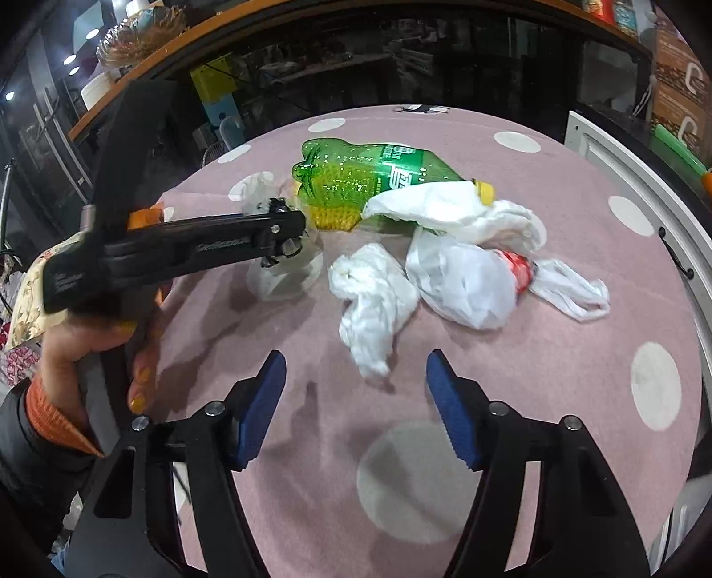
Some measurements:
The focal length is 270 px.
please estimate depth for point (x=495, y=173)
254 millimeters
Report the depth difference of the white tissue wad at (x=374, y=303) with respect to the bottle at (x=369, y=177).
-54 millimeters
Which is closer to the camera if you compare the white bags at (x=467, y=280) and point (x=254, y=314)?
The white bags at (x=467, y=280)
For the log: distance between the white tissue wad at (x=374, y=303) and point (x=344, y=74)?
1431 millimeters
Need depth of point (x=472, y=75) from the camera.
842 millimeters
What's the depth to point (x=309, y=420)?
143 millimeters
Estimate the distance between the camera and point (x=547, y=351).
137 millimeters
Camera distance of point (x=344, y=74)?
1069 millimeters
